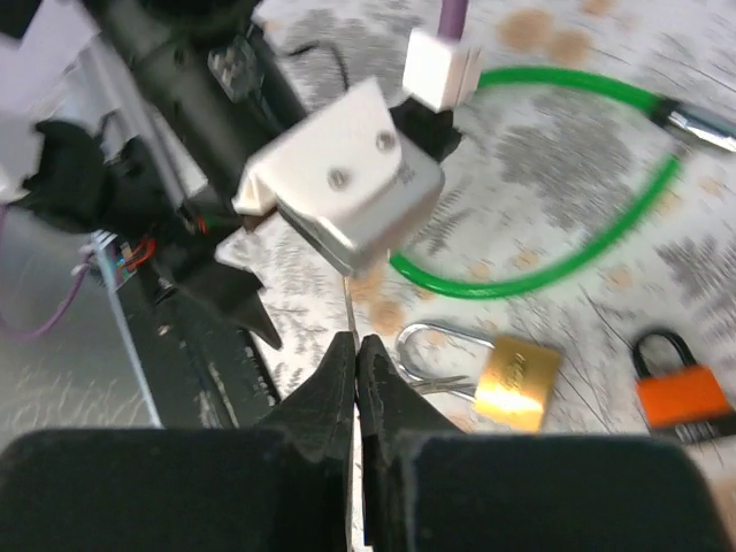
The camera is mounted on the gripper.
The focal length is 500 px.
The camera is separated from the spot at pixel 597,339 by 33.2 cm.
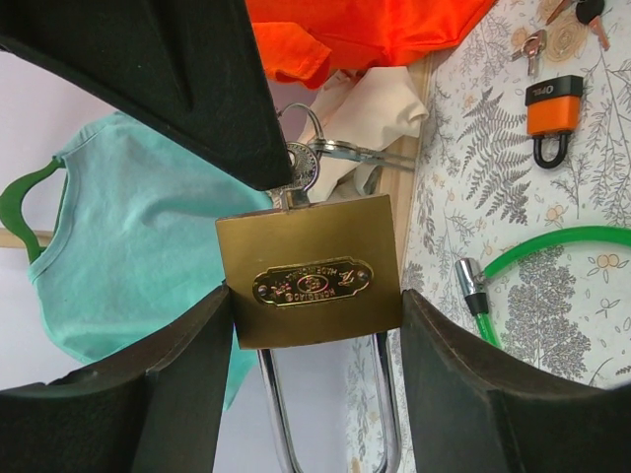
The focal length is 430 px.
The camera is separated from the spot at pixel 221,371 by 11.9 cm.
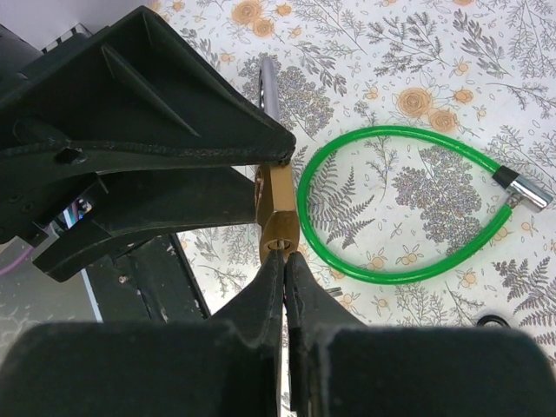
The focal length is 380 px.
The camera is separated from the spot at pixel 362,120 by 45.9 cm.
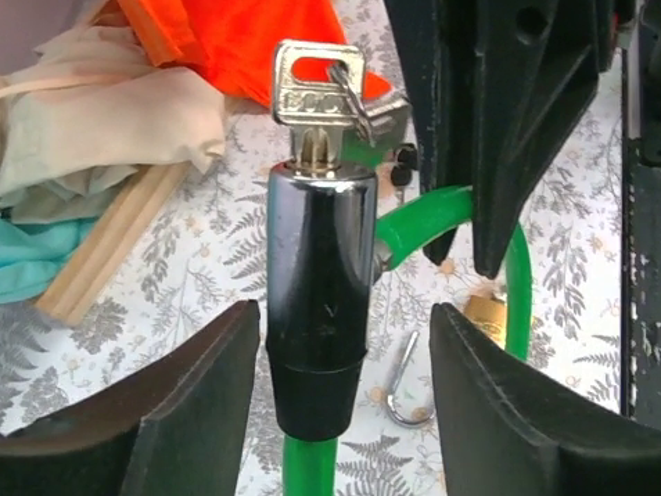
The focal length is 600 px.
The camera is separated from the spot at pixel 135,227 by 63.4 cm.
